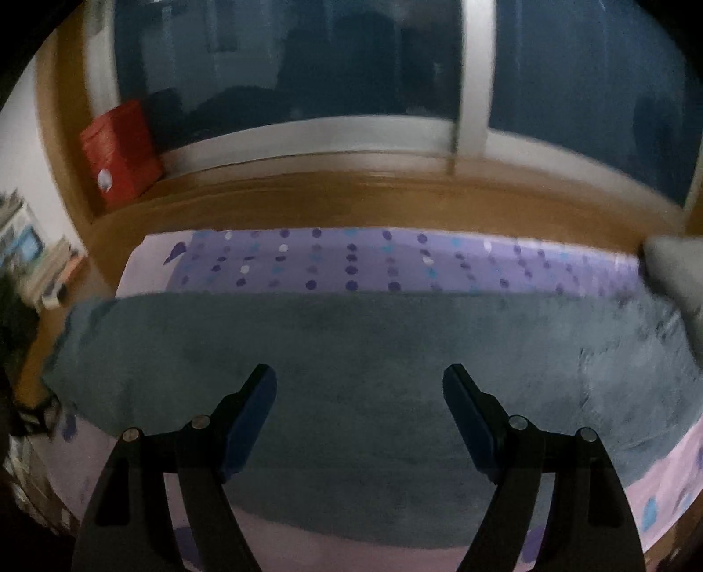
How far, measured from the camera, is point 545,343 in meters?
0.21

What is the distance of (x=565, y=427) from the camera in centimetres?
14.9

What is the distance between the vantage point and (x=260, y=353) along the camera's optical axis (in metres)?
0.22

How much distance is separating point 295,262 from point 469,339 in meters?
0.20

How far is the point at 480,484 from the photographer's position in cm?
13.6

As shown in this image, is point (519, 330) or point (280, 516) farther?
point (519, 330)

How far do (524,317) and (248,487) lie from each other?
28.1 cm

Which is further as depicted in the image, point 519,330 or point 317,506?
point 519,330

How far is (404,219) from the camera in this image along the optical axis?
314mm

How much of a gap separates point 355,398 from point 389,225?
0.21 m

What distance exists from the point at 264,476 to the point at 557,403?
0.24m

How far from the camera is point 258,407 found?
9.0cm

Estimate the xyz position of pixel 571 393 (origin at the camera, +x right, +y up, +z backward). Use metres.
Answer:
(0.194, -0.089, -0.168)

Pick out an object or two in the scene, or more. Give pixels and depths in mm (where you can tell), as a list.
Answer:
- dark window (286, 66)
- lilac polka-dot bed sheet (352, 260): 290 mm
- red box (119, 150)
- grey-blue garment (360, 352): 216 mm
- wooden window sill (352, 198)

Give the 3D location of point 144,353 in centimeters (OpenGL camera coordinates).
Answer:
(-21.5, -6.2, -21.2)

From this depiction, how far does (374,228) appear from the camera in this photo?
317 mm

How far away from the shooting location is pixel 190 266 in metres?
0.29
